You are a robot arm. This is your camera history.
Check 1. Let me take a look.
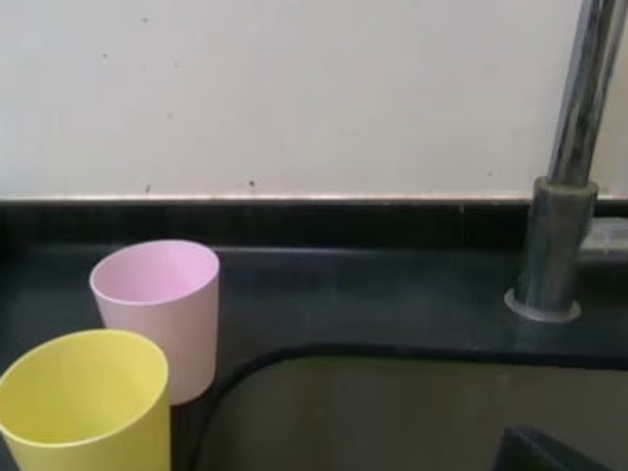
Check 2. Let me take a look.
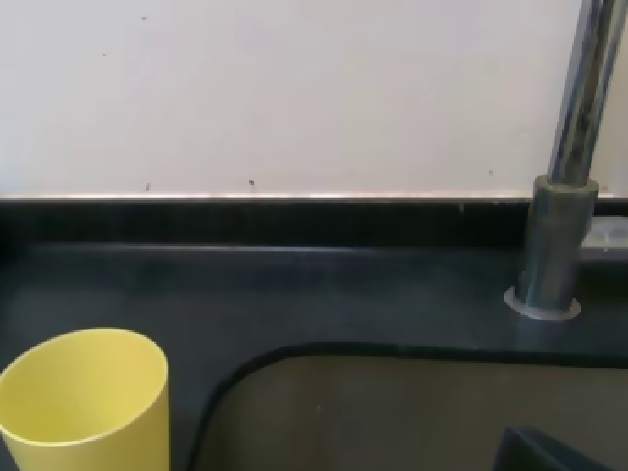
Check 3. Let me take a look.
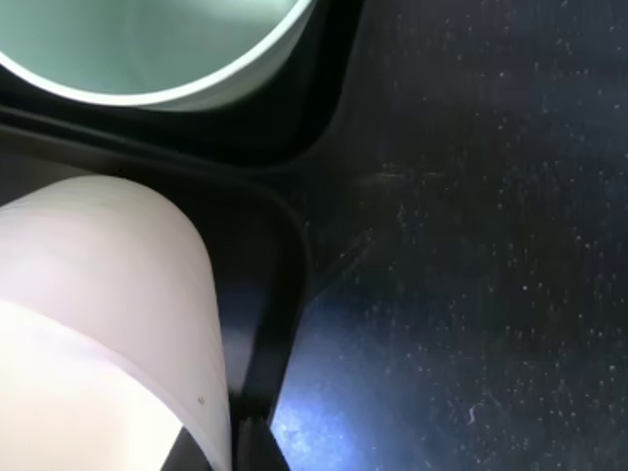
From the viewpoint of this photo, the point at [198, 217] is 7.0 in away.
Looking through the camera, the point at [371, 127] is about 7.0 in away.
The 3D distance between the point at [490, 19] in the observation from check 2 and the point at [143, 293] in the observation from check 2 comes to 13.7 in.
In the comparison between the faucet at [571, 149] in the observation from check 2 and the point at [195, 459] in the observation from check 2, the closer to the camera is the point at [195, 459] in the observation from check 2.
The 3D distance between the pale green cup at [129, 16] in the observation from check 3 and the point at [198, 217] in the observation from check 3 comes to 2.7 in.
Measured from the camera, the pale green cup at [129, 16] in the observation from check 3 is 6.8 in away.
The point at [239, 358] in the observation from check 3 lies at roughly 7.2 in from the camera.
